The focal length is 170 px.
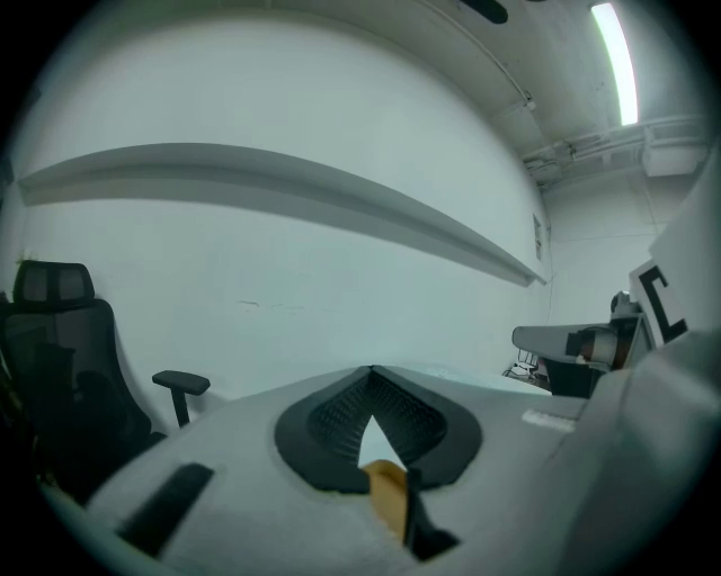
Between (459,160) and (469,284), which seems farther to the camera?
(469,284)

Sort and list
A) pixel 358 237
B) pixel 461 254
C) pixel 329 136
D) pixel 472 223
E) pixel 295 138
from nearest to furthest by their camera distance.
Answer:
pixel 295 138
pixel 329 136
pixel 358 237
pixel 472 223
pixel 461 254

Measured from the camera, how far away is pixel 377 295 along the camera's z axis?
0.75 m

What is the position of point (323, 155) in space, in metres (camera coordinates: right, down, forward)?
(-0.130, -0.440, 0.478)

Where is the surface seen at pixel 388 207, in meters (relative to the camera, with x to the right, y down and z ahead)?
(0.117, -0.369, 0.740)

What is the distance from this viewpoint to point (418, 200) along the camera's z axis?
64.1 cm

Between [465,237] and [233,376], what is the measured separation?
1.36m

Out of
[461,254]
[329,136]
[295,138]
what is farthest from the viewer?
[461,254]

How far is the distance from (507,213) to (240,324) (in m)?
1.80

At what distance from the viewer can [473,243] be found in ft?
3.30

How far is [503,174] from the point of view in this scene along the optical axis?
1.04 meters

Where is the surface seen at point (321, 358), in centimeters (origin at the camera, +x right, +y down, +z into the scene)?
(-16.6, 28.9, 64.6)

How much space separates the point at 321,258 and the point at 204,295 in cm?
45.7

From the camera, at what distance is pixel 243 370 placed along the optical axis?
1.717ft

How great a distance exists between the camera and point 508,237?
1.03 meters

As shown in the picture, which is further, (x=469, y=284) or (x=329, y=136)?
(x=469, y=284)

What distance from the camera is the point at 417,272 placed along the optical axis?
840 mm

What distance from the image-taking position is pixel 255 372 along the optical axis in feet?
1.77

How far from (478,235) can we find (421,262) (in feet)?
1.32

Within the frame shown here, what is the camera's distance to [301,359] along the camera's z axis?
0.61 meters

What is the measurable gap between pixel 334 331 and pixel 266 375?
1.043ft

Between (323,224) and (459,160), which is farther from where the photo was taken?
(459,160)

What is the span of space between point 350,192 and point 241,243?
46.7cm
